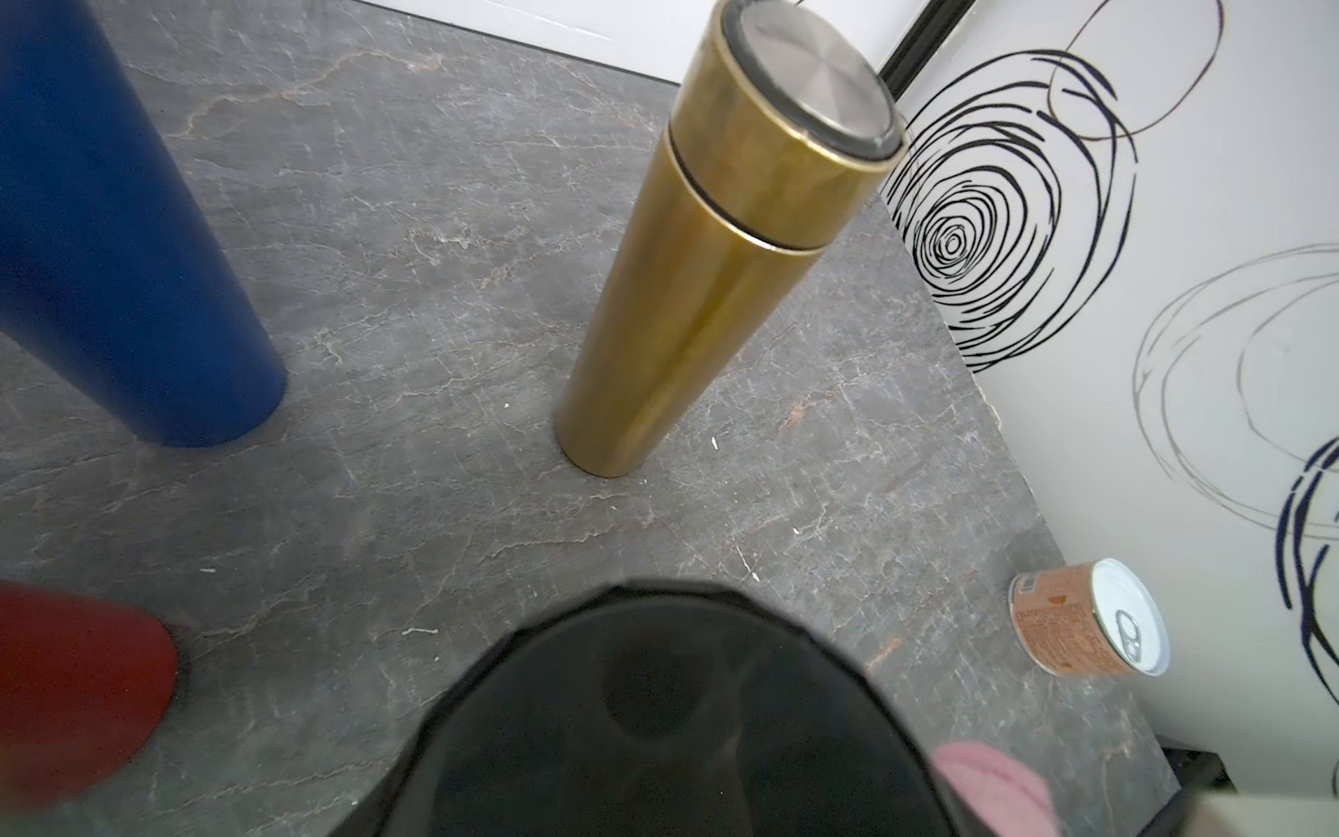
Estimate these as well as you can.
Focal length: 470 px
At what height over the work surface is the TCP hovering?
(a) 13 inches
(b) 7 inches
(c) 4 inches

(b)

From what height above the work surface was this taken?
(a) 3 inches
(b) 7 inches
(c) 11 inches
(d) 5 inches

(c)

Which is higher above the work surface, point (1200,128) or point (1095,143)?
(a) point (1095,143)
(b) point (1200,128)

(b)

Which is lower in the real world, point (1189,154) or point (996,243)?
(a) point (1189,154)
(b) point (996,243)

(b)

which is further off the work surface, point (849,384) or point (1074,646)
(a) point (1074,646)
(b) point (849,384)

(a)

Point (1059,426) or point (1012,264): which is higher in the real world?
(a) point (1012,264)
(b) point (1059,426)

(a)

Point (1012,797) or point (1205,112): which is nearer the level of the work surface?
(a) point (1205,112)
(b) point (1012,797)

(b)

